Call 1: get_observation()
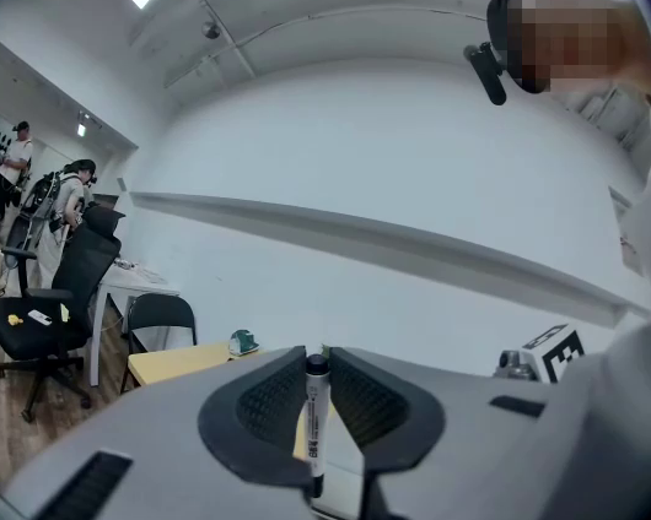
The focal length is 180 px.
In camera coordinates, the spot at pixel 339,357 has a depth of 9.6 centimeters.
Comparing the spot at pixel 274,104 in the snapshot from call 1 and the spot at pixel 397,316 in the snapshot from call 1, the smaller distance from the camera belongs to the spot at pixel 397,316 in the snapshot from call 1.
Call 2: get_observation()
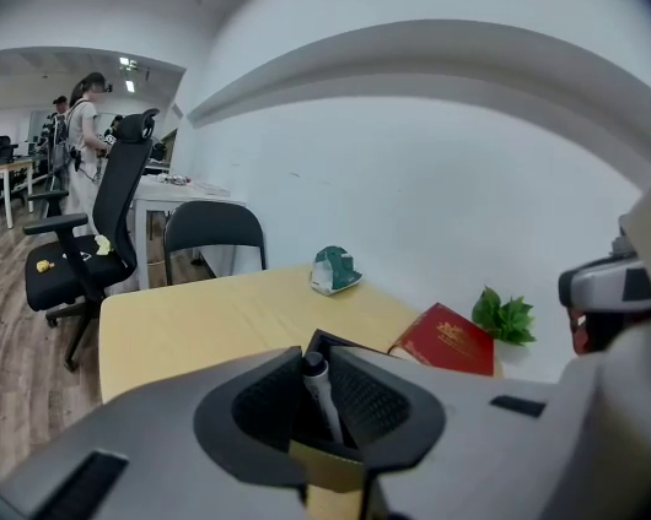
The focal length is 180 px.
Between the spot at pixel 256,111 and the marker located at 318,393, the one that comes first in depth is the marker located at 318,393.
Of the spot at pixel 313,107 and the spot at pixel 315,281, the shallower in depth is the spot at pixel 315,281.
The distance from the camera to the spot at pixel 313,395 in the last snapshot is 10.5 centimeters.
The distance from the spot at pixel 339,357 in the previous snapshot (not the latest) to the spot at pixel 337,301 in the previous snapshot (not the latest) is 81.6 centimeters.
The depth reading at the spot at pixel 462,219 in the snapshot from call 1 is 68.8 centimeters.
